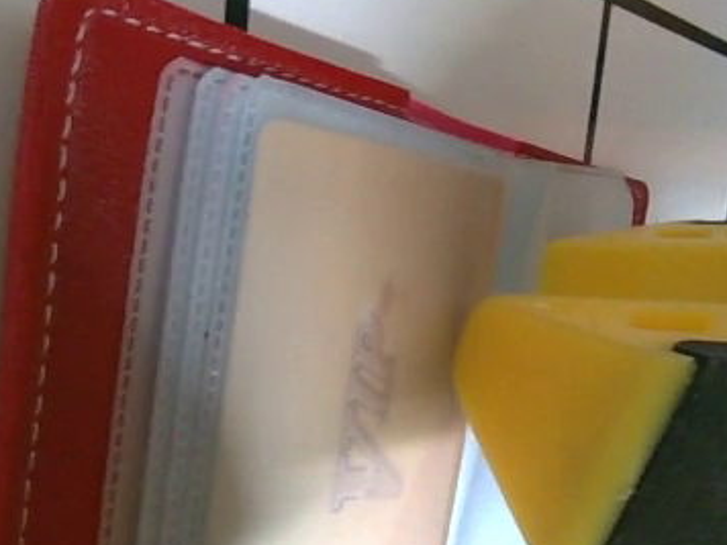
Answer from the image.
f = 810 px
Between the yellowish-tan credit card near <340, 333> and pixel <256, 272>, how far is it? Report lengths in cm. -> 1.8 cm
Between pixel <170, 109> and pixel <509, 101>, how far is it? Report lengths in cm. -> 8.4 cm
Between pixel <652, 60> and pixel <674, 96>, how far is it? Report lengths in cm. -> 1.8 cm
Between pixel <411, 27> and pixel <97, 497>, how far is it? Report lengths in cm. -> 8.4 cm
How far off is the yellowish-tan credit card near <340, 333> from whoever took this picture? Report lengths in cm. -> 10.7 cm
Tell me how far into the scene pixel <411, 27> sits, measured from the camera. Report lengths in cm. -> 12.8 cm
